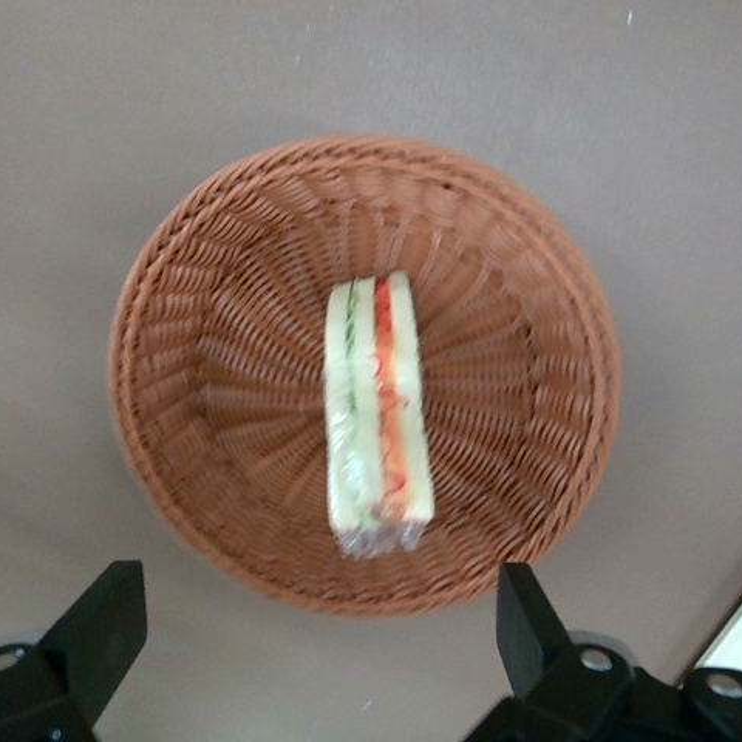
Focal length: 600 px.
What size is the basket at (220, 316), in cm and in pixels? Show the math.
Physical size ~ 28.9 cm
Edges: (112, 375), (619, 375)
Size in the image = 619 - 112 = 507 px
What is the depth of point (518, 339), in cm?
36.9
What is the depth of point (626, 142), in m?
0.339
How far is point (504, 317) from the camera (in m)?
0.364
